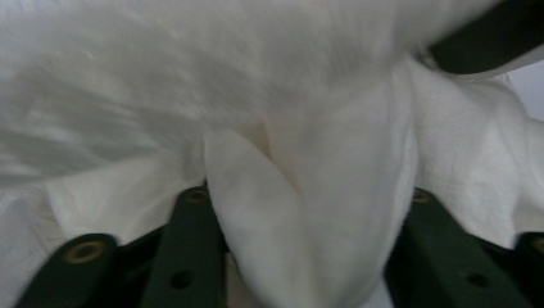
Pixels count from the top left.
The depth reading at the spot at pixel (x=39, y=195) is 11 centimetres.
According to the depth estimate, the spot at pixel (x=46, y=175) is 12 centimetres from the camera.
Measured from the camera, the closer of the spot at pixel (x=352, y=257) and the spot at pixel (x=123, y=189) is the spot at pixel (x=352, y=257).
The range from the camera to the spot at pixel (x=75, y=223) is 11 centimetres.
